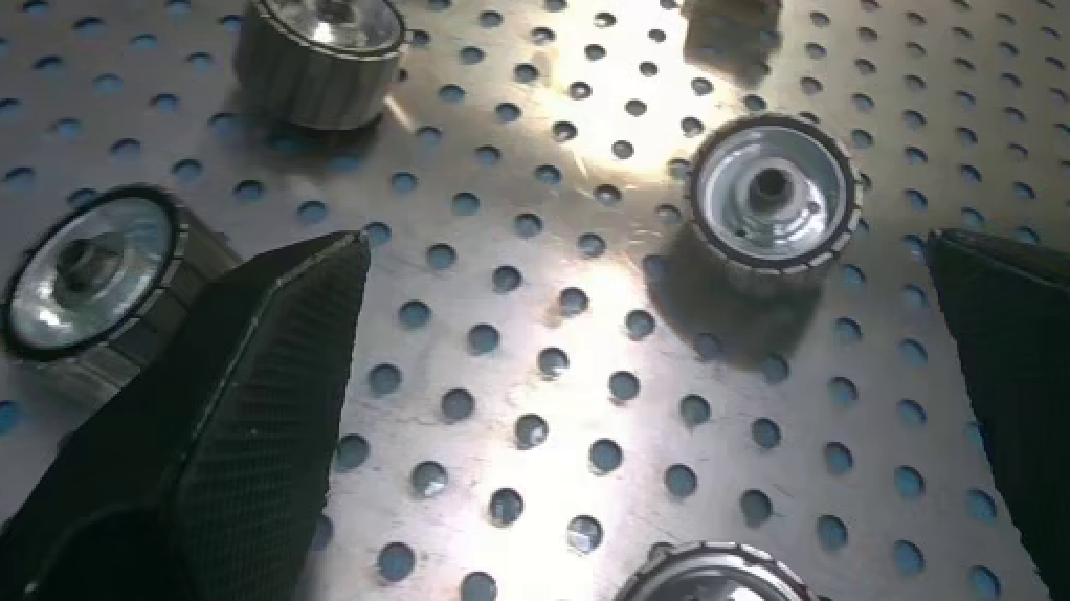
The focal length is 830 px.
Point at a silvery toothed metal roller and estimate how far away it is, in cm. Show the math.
Position in the image: (323, 40)
Opposite edges: (244, 24), (396, 71)
Apparent size = sqrt((396 - 244)^2 + (71 - 24)^2) = 159 px
True size: about 3.4 cm
Depth = focal length * true size / apparent size = 830 * 3.4 / 159 = 17.7 cm
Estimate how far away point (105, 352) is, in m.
0.131
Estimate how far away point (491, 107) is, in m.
0.203
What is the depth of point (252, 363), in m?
0.071
